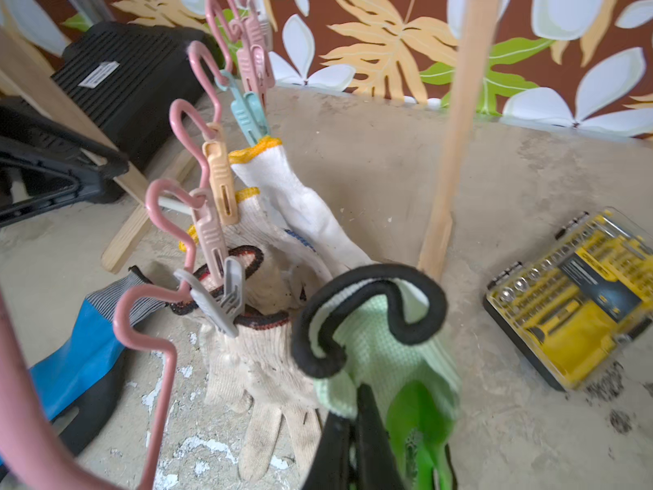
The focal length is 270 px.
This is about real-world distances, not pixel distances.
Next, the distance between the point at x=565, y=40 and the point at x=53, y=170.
572 millimeters
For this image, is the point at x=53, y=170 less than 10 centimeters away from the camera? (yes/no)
no
